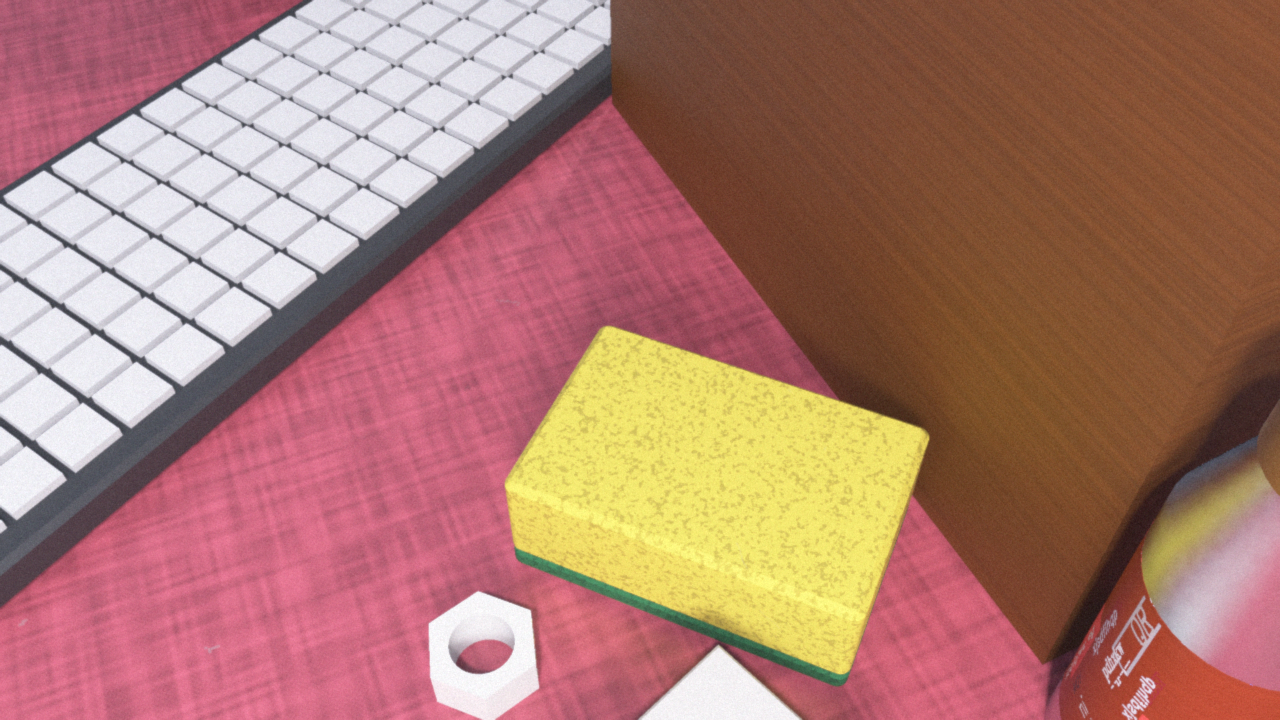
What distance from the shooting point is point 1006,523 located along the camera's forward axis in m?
0.30

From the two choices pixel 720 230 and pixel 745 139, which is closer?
pixel 745 139

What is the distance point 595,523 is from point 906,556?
0.09 m

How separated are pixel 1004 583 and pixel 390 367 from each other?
0.630ft

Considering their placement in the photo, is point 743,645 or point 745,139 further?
point 745,139

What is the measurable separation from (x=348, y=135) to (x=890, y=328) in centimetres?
21.0

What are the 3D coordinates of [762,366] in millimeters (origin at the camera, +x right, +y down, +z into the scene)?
(38, 2, 375)

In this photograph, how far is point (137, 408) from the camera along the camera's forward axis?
343 mm

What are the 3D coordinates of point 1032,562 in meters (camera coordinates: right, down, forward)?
(0.097, 0.050, 0.297)

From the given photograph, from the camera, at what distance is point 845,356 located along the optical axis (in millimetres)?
353

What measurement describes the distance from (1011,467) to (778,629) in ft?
0.23

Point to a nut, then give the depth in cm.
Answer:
[470,630], 30.8 cm

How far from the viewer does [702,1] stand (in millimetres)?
359

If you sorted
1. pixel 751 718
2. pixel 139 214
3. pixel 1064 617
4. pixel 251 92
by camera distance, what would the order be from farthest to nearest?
pixel 251 92 > pixel 139 214 > pixel 1064 617 > pixel 751 718

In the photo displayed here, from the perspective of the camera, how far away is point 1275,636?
212 millimetres

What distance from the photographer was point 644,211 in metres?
0.42

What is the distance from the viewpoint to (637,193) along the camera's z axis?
1.405ft

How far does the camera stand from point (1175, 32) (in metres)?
0.20
